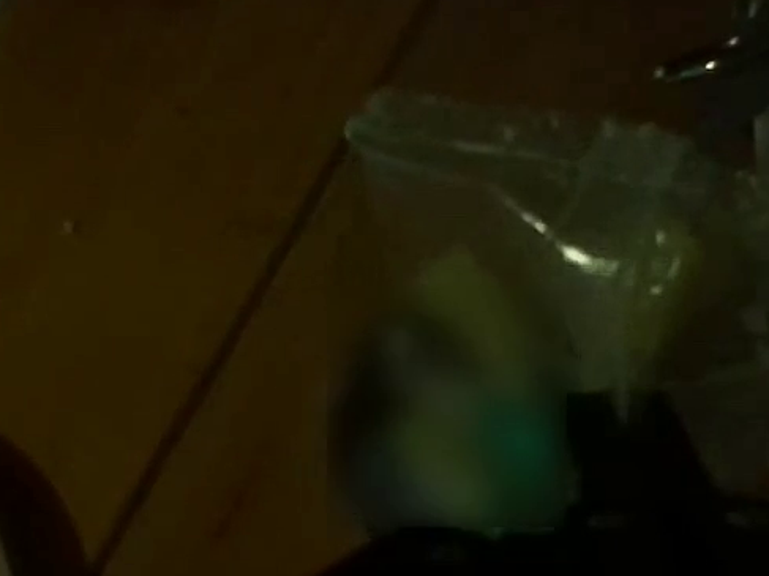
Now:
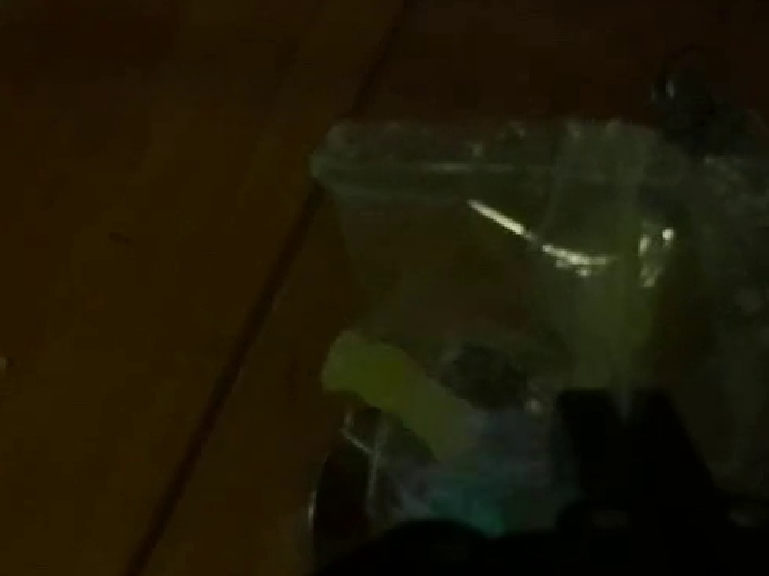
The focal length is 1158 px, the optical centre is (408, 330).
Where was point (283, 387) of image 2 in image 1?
[329, 272]
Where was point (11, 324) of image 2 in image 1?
[80, 190]
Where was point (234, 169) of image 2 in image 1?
[302, 50]
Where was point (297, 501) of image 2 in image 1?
[332, 381]
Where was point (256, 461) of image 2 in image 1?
[297, 340]
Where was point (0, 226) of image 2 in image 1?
[74, 93]
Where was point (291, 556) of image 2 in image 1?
[321, 431]
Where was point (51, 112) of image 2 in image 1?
out of view
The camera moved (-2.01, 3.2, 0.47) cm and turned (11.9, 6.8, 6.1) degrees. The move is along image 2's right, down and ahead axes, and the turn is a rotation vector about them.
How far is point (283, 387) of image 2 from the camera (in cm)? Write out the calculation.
In image 1: (329, 272)
Lens distortion: small
Without the rotation = (329, 272) rotated by (-11.9, -6.8, -6.1) degrees = (194, 531)
Shift in y = 531 - 387 = 144 px
Pixels from centre = 531 - 330 = 201 px
Depth = (focal length × move down - pixels from centre × move ahead) / shift = (1158 × 3.2 - 201 × 0.47) / 144 = (3705.6 - 94.47) / 144 = 3611.13 / 144 = 25.1 cm
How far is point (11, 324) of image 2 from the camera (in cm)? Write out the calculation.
In image 1: (80, 190)
Lens distortion: small
Without the rotation = (80, 190) rotated by (-11.9, -6.8, -6.1) degrees = (-75, 475)
Shift in y = 475 - 324 = 151 px
Pixels from centre = 475 - 330 = 145 px
Depth = (focal length × move down - pixels from centre × move ahead) / shift = (1158 × 3.2 - 145 × 0.47) / 151 = (3705.6 - 68.15) / 151 = 3637.45 / 151 = 24.1 cm
